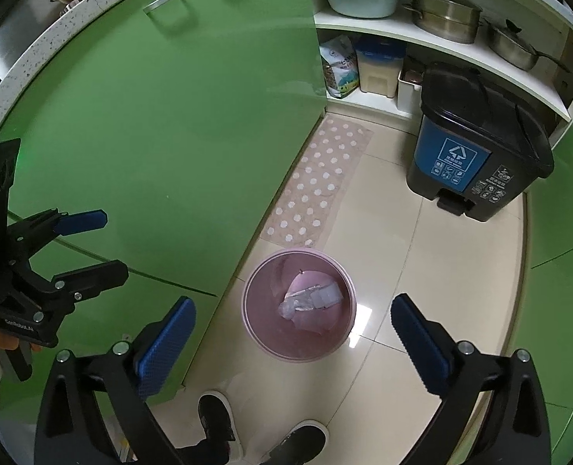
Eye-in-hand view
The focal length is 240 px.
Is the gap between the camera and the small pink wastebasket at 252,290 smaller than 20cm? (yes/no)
no
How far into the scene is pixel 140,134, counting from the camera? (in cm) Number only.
27.8
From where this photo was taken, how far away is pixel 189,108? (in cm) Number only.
33.9
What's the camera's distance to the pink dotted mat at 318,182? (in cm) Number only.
81.9
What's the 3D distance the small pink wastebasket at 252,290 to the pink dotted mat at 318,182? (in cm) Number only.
49.9
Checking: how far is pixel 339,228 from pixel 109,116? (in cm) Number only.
67.5
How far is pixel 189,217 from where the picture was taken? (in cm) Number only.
45.3
